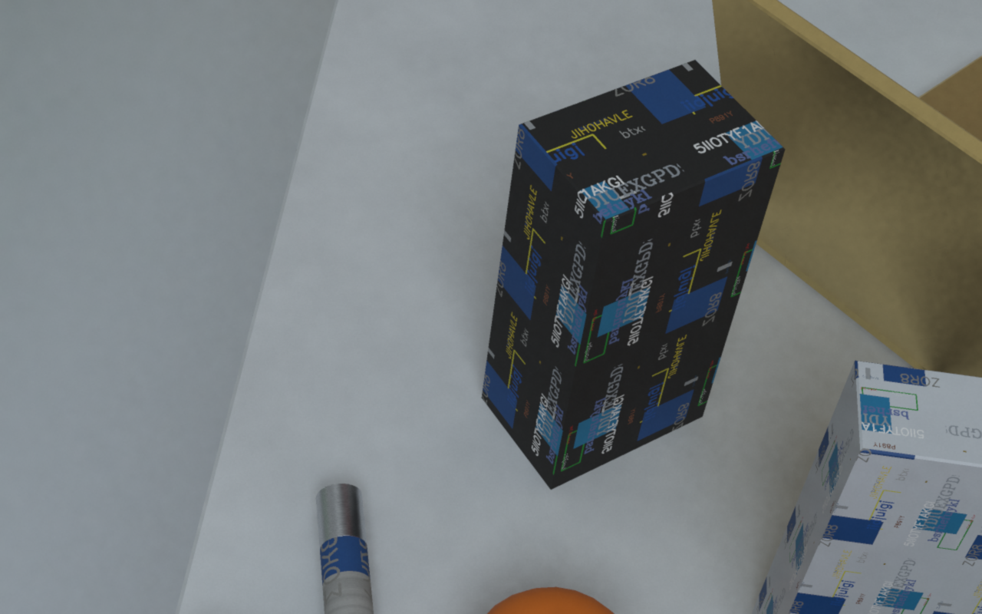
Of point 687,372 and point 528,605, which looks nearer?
point 528,605

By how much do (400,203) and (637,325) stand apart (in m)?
0.221

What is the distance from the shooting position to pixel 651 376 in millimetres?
736

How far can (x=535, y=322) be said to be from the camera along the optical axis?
709 mm

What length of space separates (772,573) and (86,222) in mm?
1133

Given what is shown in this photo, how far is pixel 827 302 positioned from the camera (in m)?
0.856

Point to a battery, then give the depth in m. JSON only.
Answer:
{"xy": [344, 550], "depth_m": 0.706}

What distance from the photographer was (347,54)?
951mm

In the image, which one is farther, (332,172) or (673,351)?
(332,172)

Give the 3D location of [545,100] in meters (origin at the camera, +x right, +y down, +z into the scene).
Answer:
(0.032, -0.120, 0.940)

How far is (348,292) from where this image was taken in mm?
831

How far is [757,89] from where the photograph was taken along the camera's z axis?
0.736 m

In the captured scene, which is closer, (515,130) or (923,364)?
(923,364)

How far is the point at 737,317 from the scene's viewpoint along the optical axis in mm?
843

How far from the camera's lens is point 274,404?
780 mm

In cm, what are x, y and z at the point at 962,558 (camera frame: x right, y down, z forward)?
(17.6, 9.4, 60.6)

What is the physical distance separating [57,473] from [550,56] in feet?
2.373

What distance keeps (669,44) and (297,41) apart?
0.971 metres
